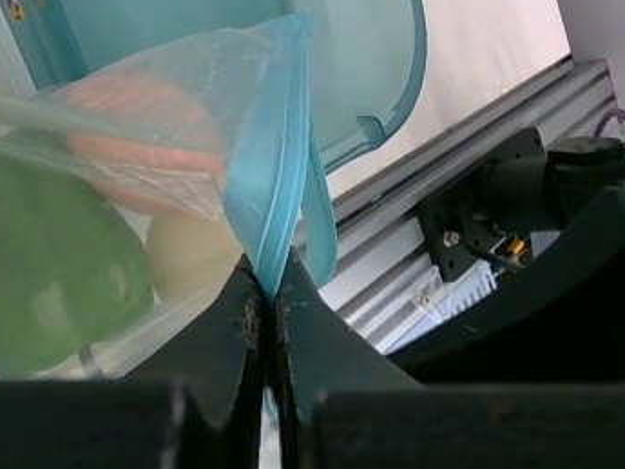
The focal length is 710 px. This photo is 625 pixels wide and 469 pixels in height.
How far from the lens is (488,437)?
3.5 cm

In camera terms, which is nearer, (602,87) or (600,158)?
(600,158)

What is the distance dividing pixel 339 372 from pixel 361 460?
0.05 m

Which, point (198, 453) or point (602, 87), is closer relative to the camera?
point (198, 453)

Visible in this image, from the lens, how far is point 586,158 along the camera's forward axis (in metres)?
0.53

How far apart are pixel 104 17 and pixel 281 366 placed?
1.106ft

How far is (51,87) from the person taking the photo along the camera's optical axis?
32.5 cm

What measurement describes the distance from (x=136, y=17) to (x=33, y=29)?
0.09 metres

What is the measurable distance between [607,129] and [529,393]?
0.84 metres

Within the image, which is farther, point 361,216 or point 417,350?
point 361,216

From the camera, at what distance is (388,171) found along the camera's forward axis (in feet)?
1.76

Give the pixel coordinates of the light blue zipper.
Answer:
(267, 169)

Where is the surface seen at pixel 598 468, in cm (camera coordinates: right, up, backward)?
(1.3, -1.1, -3.4)

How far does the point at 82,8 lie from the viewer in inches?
14.45

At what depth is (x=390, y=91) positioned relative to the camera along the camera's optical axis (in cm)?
42.6

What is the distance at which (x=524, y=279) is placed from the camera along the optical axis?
24.0 centimetres

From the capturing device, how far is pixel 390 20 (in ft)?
1.47

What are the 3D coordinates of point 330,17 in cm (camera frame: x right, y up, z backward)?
(1.2, 14.7, -47.0)
